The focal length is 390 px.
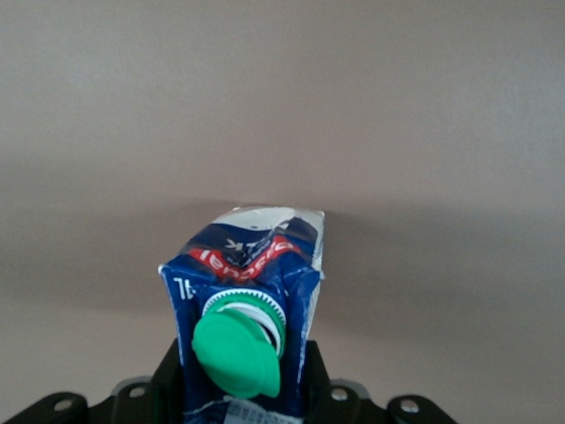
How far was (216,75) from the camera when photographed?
0.992 ft

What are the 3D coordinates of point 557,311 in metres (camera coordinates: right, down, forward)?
(0.244, 0.089, 0.346)

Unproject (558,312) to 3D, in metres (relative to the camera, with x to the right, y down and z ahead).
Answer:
(0.245, 0.090, 0.346)

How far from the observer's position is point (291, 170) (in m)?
0.32

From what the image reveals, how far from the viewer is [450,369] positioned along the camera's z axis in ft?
1.17

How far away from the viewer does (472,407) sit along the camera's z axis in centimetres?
36.6

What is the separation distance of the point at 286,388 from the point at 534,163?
11.68 inches

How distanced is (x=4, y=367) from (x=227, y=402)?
34.2 cm

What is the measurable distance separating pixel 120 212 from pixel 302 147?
0.16 m

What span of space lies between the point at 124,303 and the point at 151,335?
0.126 feet

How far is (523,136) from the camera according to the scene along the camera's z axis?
31.4cm

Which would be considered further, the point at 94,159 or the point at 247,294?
the point at 94,159

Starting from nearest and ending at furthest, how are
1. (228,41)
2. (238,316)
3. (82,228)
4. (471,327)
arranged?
(238,316) < (228,41) < (82,228) < (471,327)

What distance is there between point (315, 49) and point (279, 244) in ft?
0.69

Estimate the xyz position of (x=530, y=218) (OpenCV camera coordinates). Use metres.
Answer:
(0.207, 0.005, 0.328)

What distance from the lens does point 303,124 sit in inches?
12.24

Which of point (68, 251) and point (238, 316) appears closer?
point (238, 316)

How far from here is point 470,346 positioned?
0.35 metres

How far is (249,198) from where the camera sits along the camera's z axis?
1.057ft

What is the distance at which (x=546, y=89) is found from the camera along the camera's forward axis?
0.31 meters

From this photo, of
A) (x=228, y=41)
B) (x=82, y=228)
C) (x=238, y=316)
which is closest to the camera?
(x=238, y=316)

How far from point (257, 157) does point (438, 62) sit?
6.20 inches

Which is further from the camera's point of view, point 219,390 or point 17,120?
point 17,120
